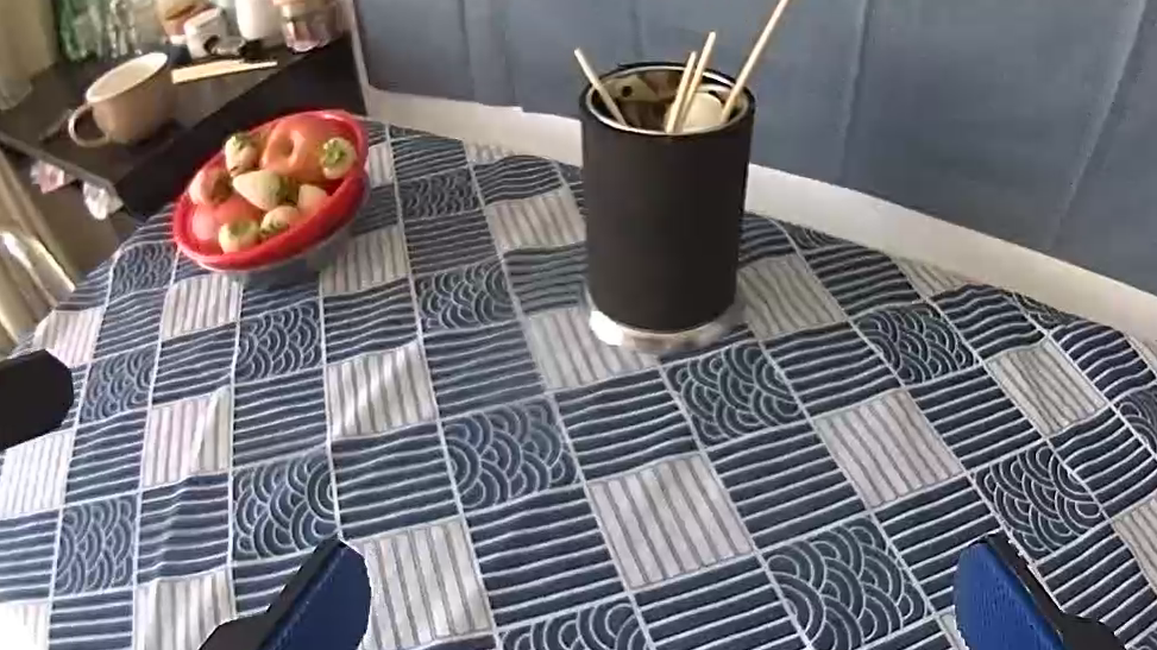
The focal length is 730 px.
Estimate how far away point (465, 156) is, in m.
0.681
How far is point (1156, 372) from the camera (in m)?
0.477
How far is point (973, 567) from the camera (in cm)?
10.6
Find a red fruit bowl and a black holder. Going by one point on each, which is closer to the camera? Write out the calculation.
Red fruit bowl: pixel (346, 196), depth ~ 51.1 cm
Black holder: pixel (664, 213), depth ~ 42.8 cm
Depths: 42.8 < 51.1
Closer: black holder
